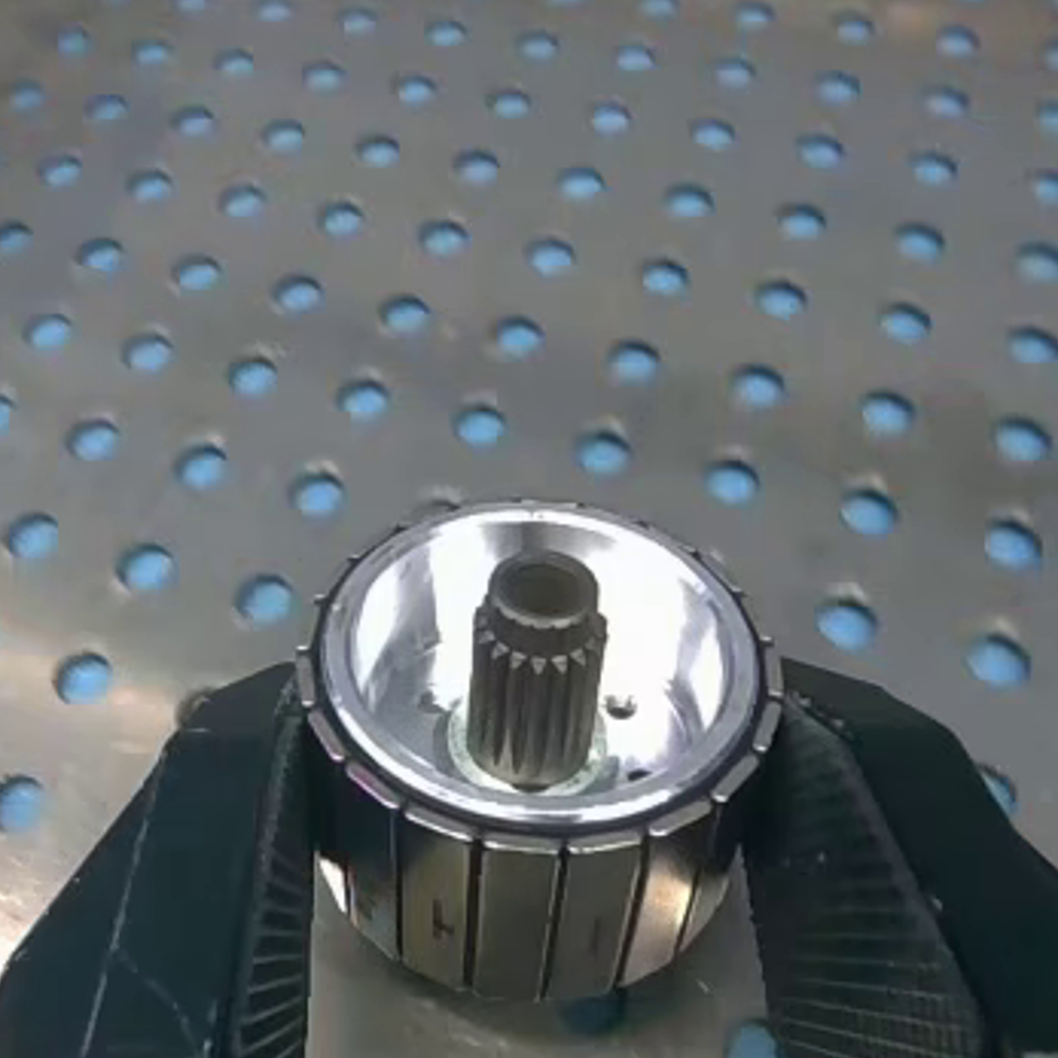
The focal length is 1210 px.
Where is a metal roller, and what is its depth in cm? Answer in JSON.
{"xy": [538, 745], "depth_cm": 9.0}
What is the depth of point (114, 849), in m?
0.072
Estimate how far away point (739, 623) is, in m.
0.094
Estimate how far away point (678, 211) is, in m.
0.184
